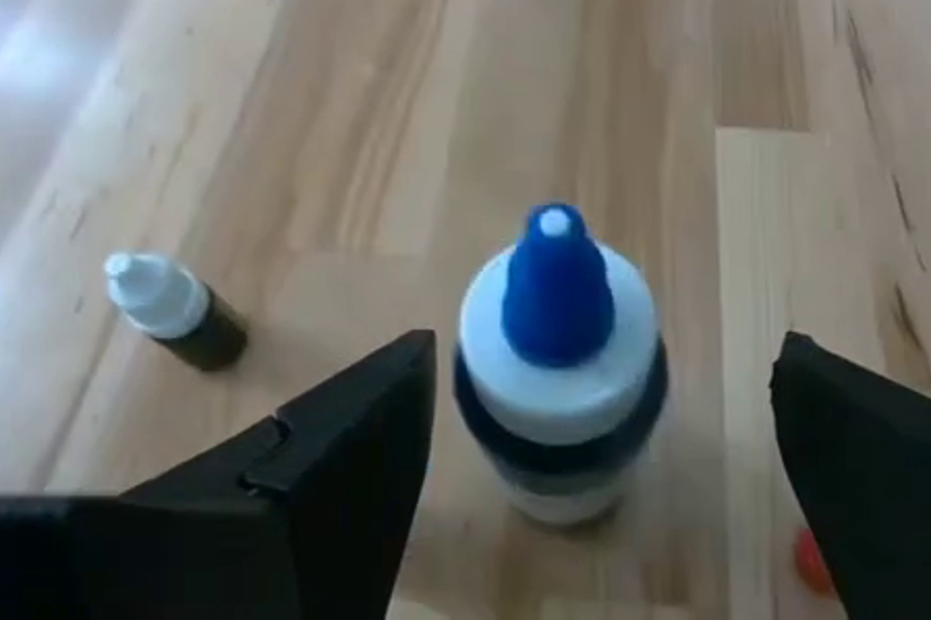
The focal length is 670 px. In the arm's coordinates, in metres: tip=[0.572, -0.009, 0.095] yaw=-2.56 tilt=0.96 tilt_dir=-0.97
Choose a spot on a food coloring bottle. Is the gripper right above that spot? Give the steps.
Food coloring bottle: at (558, 382)
Going straight down, the gripper lands at: (616, 369)
Offset right in the picture ≈ -0.009 m
Offset up in the picture ≈ -0.011 m
Picture right, in the arm's axes = (cos(yaw), sin(yaw)) = (cos(-2.56), sin(-2.56)) = (-0.836, -0.549)
Picture up, in the arm's axes = (-sin(yaw), cos(yaw)) = (0.549, -0.836)
Move = offset right × picture right + offset up × picture up = -0.009 × (-0.836, -0.549) + (-0.011) × (0.549, -0.836) = (0.001, 0.014) m
New position = tip + move = (0.572, -0.009) + (0.001, 0.014) = (0.573, 0.005) m
Length of the move = √(0.001² + 0.014²) = 0.014 m
Lined up (within 0.02 m)? 0.014 < 0.02, so yes
